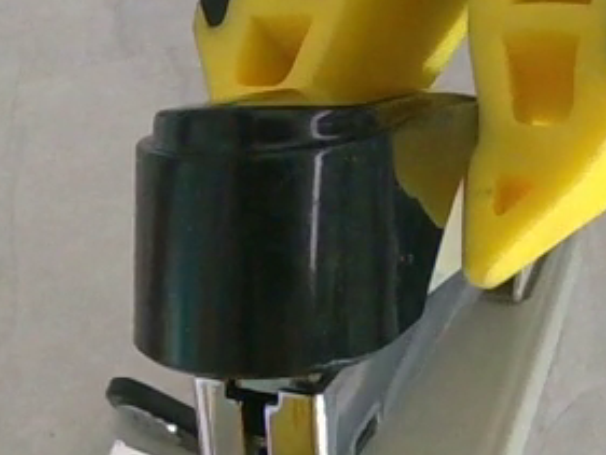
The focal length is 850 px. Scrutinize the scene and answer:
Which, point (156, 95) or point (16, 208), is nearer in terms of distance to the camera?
point (16, 208)

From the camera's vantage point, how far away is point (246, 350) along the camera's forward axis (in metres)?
0.08

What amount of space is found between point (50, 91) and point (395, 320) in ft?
1.29

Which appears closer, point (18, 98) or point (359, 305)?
point (359, 305)

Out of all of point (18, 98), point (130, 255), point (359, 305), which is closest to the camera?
point (359, 305)

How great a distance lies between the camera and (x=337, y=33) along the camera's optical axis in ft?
0.40

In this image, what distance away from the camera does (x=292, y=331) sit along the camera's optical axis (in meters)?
0.08

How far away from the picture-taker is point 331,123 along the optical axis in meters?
0.08

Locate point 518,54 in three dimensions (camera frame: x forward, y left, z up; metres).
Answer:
(0.113, -0.028, 0.023)

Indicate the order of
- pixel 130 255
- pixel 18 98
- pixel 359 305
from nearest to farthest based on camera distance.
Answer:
pixel 359 305, pixel 130 255, pixel 18 98

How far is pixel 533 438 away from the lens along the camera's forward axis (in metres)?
0.36

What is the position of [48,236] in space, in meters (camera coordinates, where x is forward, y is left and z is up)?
(0.393, 0.119, -0.004)

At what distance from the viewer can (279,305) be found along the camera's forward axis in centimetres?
7.7

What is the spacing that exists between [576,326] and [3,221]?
27.1cm

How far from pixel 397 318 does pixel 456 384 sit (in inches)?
1.85

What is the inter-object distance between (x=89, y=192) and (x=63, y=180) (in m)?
0.01

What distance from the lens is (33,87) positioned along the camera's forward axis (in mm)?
443

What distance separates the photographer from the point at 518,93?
4.46 inches

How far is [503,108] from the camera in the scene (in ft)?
0.37

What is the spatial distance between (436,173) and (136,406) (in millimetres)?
245

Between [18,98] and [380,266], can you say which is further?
[18,98]

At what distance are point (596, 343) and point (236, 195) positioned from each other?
345 mm

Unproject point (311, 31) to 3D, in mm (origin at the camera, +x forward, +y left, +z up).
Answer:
(124, -1, 28)
